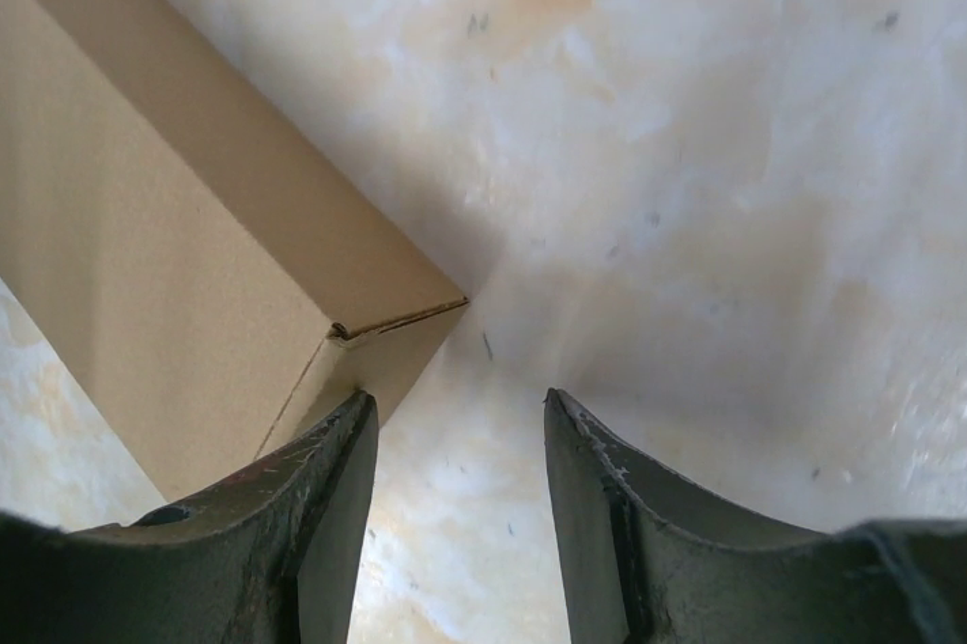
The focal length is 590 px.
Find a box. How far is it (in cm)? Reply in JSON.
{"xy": [229, 296], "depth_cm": 13.6}
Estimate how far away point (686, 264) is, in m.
0.13
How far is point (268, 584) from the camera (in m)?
0.07
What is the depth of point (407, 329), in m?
0.14
